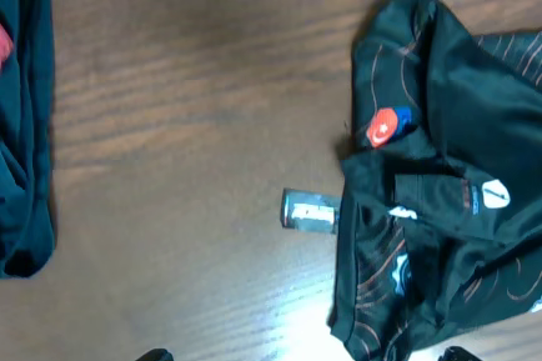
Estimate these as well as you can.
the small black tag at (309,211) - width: 3.0 cm
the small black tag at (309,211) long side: 4.6 cm
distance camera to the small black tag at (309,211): 32.4 cm
